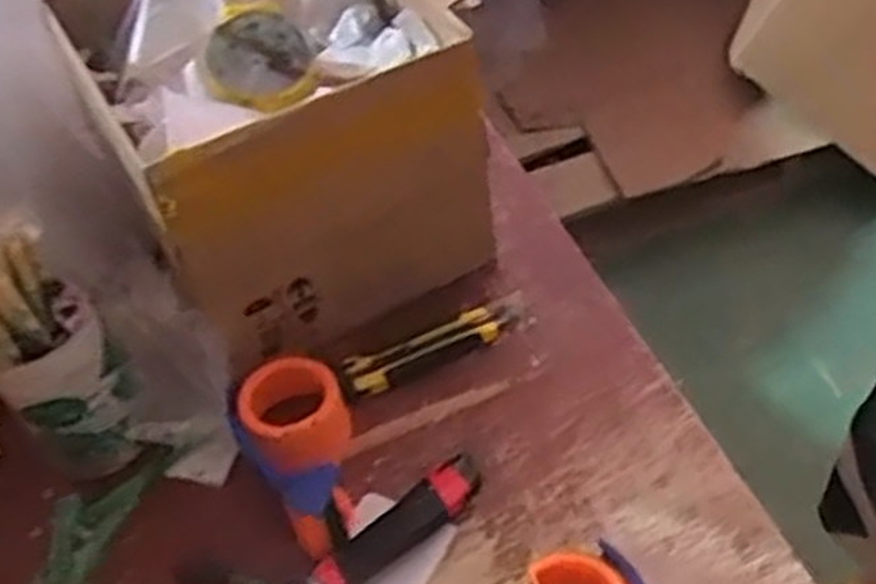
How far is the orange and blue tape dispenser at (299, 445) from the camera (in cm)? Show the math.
Edge pixels: (261, 365), (347, 538)
Real size ≈ 14.1 cm
Apparent size = √((347 − 261)² + (538 − 365)²) = 193 px
Focal length ≈ 1050 px
Distance = focal length × real size / apparent size = 1050 × 14.1 / 193 = 76.7 cm
